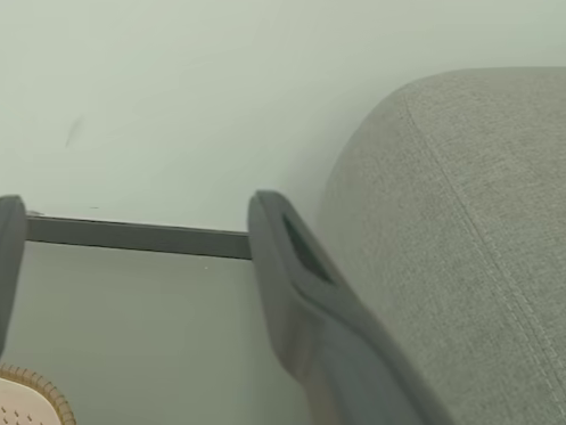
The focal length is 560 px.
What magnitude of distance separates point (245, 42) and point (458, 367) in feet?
1.202

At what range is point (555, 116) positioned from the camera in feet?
1.408

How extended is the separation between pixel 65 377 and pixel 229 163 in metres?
0.309

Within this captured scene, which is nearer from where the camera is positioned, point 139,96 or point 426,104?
point 426,104

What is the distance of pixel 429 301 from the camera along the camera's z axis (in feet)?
1.215

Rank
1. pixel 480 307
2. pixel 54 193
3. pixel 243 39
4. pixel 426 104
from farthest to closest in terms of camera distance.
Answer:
pixel 54 193
pixel 243 39
pixel 426 104
pixel 480 307

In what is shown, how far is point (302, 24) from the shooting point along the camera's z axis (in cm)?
56.9

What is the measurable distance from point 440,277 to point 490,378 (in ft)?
0.224

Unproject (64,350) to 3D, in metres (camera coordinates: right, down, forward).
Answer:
(-0.244, 0.162, 0.619)

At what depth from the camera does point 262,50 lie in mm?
583

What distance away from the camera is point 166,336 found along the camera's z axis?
66.6 centimetres

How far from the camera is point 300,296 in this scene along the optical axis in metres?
0.085

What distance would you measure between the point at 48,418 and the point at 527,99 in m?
0.422

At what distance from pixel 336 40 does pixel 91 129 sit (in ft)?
0.912

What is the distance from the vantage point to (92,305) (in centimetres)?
67.6

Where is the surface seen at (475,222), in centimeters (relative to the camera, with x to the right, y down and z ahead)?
(10.7, 0.5, 37.1)

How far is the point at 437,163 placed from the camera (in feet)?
1.369

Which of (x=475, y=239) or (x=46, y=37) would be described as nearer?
(x=475, y=239)

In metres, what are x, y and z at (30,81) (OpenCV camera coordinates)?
(-0.272, -0.147, 0.578)

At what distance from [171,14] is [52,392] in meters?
0.370

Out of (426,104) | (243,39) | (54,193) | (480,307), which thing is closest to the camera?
(480,307)

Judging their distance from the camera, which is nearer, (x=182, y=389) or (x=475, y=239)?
(x=475, y=239)

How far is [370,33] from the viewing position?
58.0 centimetres
